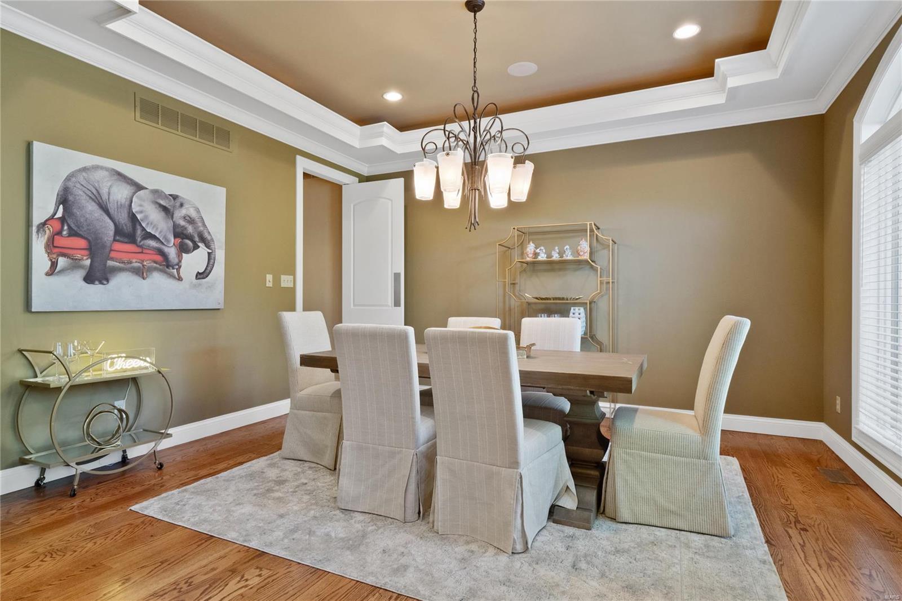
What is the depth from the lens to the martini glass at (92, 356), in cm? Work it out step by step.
Edges: (105, 341), (85, 372)
Physical size parallel to the image plane ≈ 21.7 cm
Size in pixels = √((105 − 85)² + (372 − 341)²) = 37 px
Focal length ≈ 450 px
Depth = focal length × physical size ÷ size in pixels = 450 × 21.7 ÷ 37 = 263.9 cm
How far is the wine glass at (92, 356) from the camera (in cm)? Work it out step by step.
Edges: (105, 341), (85, 372)
Physical size parallel to the image plane ≈ 21.9 cm
Size in pixels = √((105 − 85)² + (372 − 341)²) = 37 px
Depth = focal length × physical size ÷ size in pixels = 450 × 21.9 ÷ 37 = 266.4 cm
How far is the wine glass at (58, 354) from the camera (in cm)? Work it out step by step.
Edges: (57, 342), (59, 375)
Physical size parallel to the image plane ≈ 19.5 cm
Size in pixels = √((59 − 57)² + (375 − 342)²) = 33 px
Depth = focal length × physical size ÷ size in pixels = 450 × 19.5 ÷ 33 = 265.9 cm
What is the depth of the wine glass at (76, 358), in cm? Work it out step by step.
Edges: (75, 340), (75, 371)
Physical size parallel to the image plane ≈ 19.4 cm
Size in pixels = 371 − 340 = 31 px
Depth = focal length × physical size ÷ size in pixels = 450 × 19.4 ÷ 31 = 281.6 cm
